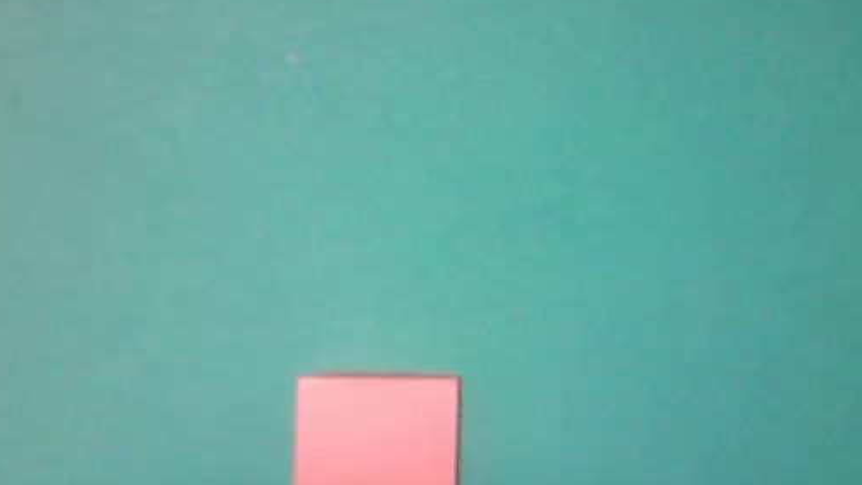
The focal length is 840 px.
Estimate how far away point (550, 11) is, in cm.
19.4
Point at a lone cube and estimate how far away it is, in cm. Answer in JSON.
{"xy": [380, 461], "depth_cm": 15.8}
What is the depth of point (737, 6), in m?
0.194
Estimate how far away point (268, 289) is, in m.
0.188
